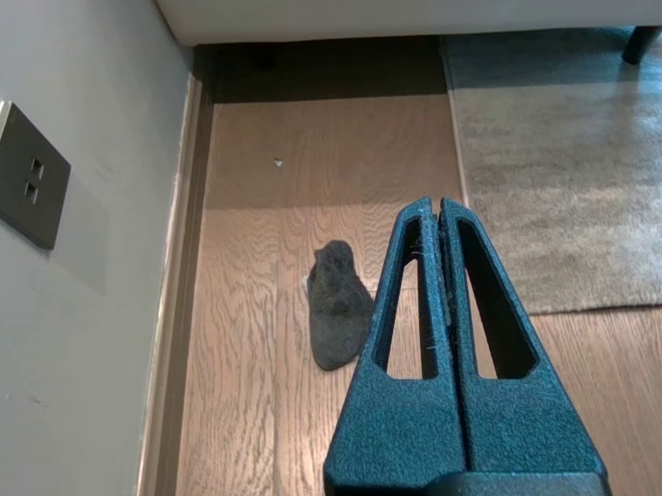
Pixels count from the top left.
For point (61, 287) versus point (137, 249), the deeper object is point (137, 249).
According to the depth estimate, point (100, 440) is 533 mm from the camera.
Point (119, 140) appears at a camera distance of 595 mm.
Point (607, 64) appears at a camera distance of 871 mm.
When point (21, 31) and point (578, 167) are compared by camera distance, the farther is point (578, 167).
